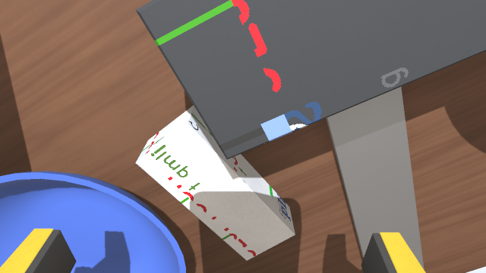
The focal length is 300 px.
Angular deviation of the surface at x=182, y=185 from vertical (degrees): 90 deg
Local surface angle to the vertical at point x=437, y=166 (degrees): 90 deg
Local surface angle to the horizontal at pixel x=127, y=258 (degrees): 1 deg
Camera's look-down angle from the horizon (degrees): 62 deg
